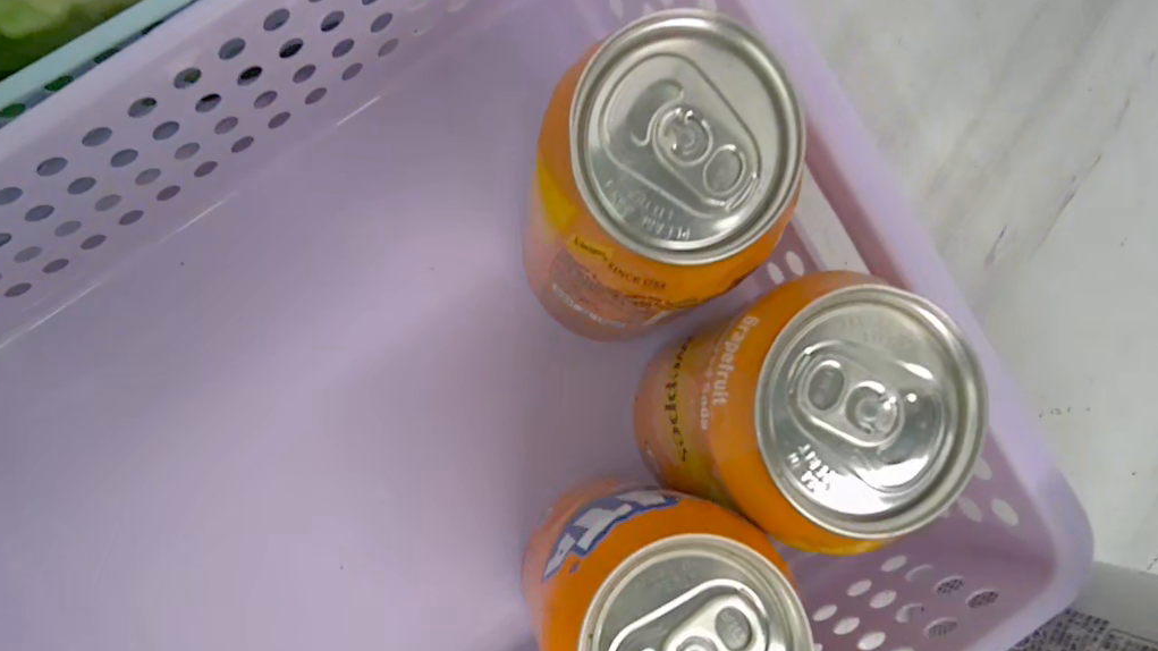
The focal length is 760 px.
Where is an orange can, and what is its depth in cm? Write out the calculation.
Location: (673, 129)
Edge pixels: (539, 159), (795, 195)
Apparent span = sqrt((795 - 539)^2 + (195 - 159)^2) = 259 px
Physical span: about 5.9 cm
Distance = focal length * physical span / apparent span = 760 * 5.9 / 259 = 17.3 cm
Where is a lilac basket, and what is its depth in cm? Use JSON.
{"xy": [67, 513], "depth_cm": 27.1}
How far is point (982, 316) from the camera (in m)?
0.28
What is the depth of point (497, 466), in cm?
27.7
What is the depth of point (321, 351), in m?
0.27
